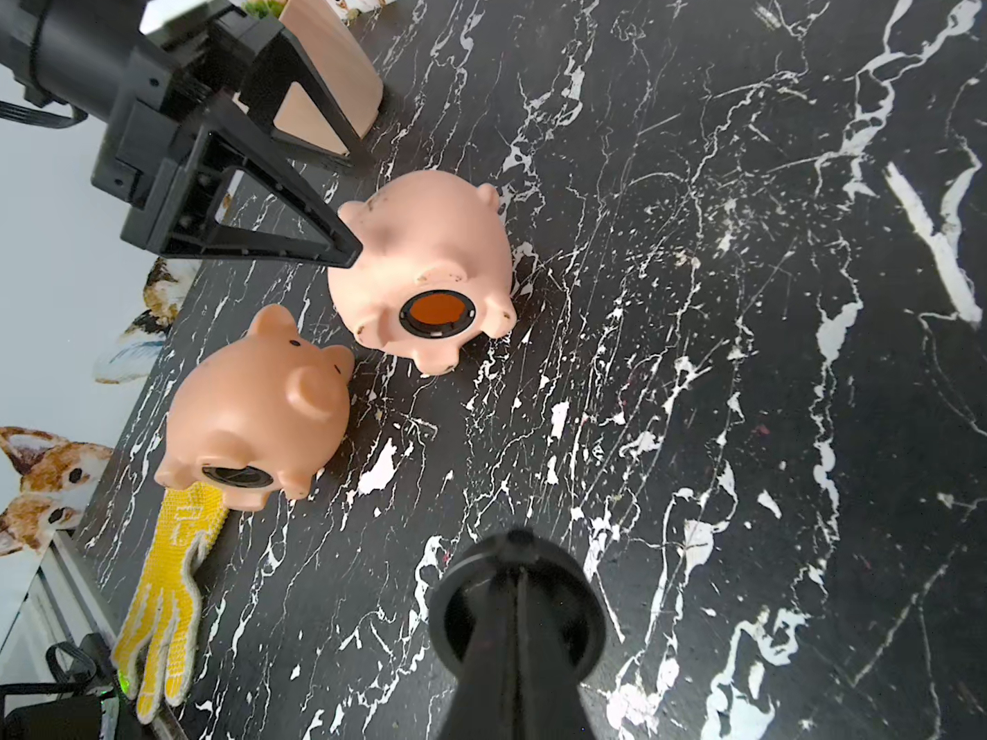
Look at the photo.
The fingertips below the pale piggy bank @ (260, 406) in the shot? Yes
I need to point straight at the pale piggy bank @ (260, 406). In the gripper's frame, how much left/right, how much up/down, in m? Left 0.166 metres and down 0.083 metres
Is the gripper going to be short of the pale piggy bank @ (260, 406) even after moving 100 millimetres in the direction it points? Yes
